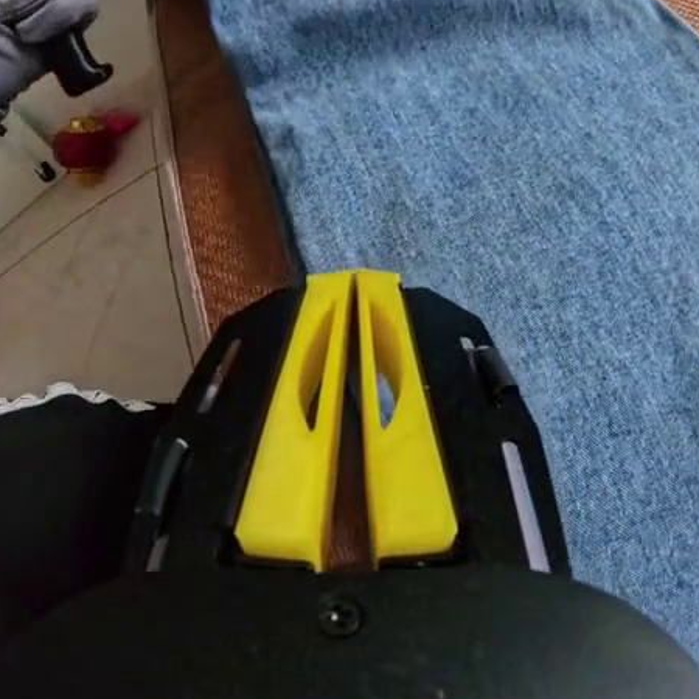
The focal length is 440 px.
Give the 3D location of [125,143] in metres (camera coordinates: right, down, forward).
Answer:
(-0.816, -0.705, 1.342)

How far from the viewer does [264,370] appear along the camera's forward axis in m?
0.091

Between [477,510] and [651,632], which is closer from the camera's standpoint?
[651,632]

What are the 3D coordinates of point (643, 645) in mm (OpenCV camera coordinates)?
(38, 41, 44)

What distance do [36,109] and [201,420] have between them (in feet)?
5.492

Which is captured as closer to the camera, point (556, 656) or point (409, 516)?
point (556, 656)

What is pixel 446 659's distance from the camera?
46mm

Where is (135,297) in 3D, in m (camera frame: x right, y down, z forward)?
(-0.643, -0.142, 1.230)

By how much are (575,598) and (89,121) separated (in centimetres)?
163.4

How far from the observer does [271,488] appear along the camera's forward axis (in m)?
0.073

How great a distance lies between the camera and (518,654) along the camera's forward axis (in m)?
0.045

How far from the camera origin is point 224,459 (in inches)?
2.98

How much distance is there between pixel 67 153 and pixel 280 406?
62.57 inches

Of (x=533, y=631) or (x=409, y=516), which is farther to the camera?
(x=409, y=516)

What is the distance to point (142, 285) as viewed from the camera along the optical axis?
122.9 cm

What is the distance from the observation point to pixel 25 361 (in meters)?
1.350

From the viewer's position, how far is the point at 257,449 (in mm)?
78

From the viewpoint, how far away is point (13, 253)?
1.468 m

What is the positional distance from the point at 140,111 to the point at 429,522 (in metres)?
1.645

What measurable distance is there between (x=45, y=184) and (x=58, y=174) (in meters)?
0.081

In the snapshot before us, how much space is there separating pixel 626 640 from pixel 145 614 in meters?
0.063
